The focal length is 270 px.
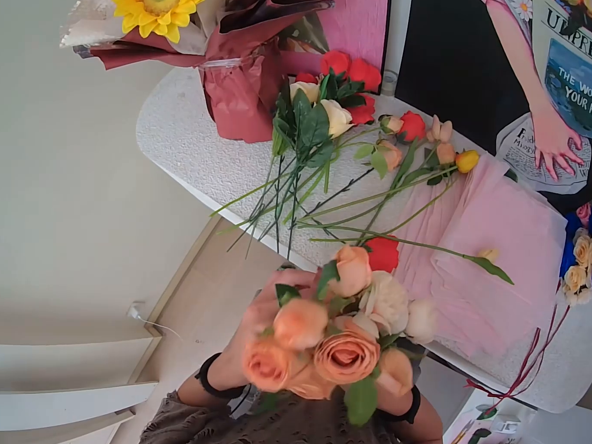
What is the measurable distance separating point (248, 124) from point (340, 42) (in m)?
0.231

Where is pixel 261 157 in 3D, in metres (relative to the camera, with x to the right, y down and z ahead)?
(-0.060, -0.116, 0.464)

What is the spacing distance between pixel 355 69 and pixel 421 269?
340 millimetres

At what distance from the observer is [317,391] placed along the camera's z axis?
0.161 meters

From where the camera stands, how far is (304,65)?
470 mm

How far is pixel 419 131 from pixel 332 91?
16.0 cm

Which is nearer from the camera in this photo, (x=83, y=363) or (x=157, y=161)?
(x=157, y=161)

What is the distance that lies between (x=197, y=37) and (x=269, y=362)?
31.2 cm

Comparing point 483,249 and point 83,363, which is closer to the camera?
point 483,249

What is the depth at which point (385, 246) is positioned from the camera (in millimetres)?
347

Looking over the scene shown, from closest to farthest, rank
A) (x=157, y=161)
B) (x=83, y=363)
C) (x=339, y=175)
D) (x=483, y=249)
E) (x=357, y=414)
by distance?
(x=357, y=414), (x=483, y=249), (x=339, y=175), (x=157, y=161), (x=83, y=363)

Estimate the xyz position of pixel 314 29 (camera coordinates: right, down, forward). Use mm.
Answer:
(42, -344, 385)

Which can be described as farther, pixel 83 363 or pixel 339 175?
pixel 83 363

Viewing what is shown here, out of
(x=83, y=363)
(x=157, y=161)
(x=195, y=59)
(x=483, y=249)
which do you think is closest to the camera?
(x=195, y=59)

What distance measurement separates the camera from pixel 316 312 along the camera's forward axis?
0.436 ft

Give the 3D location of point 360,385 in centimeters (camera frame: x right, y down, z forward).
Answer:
(4.8, 11.4, 15.8)

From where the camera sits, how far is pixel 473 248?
33.2 cm

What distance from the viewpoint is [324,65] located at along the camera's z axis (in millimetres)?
408

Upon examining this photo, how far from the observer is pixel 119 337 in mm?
1031

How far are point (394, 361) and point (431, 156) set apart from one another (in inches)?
14.68

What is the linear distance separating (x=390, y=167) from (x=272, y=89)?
0.219 metres

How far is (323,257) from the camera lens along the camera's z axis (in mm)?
399

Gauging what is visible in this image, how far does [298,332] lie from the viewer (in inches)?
4.86
